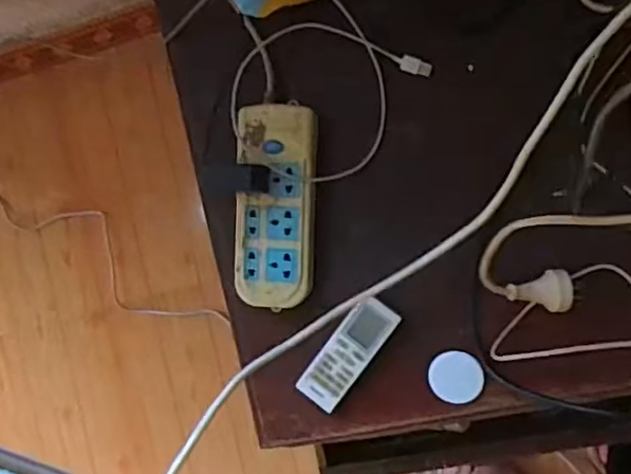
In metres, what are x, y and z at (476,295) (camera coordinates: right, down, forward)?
(0.155, 0.057, 0.616)

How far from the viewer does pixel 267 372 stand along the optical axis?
66.5 cm

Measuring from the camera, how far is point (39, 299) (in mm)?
1275

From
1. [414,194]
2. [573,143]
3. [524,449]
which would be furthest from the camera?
[524,449]

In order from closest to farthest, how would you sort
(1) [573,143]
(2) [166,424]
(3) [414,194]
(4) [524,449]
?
(1) [573,143] < (3) [414,194] < (4) [524,449] < (2) [166,424]

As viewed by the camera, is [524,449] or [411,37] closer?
[411,37]

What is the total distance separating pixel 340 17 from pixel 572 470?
85.7 cm

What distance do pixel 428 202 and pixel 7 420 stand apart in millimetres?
1085

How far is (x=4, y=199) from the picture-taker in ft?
4.261

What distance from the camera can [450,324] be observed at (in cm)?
63.9

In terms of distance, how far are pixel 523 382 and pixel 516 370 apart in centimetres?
1.4

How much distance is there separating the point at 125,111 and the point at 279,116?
0.702 meters

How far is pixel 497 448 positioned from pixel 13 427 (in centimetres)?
101.9

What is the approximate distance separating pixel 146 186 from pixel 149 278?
178 millimetres

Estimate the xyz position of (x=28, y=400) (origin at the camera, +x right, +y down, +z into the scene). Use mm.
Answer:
(-574, 326, 1278)

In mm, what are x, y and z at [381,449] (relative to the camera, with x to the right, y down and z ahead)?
(74, 237, 714)

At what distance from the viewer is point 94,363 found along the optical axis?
1.236 metres

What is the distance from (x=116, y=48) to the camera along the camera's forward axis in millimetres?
1170

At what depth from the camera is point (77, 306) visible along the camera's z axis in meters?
1.264

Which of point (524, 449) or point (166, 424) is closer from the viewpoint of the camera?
point (524, 449)

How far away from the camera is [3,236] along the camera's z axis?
1.307 m

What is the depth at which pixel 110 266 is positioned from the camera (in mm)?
1240

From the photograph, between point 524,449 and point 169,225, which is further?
point 169,225
